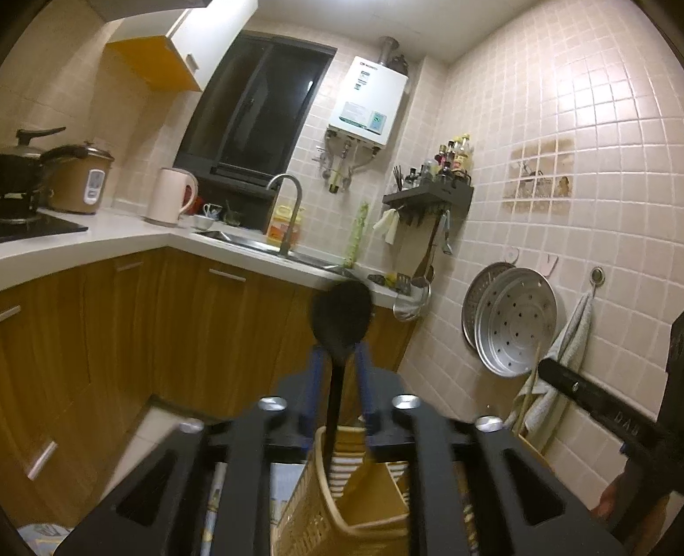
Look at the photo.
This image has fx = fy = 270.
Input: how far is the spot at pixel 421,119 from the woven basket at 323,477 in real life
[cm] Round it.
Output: 168
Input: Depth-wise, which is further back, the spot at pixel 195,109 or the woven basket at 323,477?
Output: spot at pixel 195,109
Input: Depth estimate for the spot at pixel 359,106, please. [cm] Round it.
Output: 129
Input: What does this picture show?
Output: A gripper holds a black utensil over a light-coloured basket in a kitchen with wood-look cabinets, a white counter and tiled walls.
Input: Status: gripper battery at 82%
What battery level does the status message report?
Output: The gripper battery is at 82%.
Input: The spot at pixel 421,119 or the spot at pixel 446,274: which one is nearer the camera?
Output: spot at pixel 446,274
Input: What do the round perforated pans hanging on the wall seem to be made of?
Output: Metal
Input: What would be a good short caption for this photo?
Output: Robot gripper in a tiled kitchen
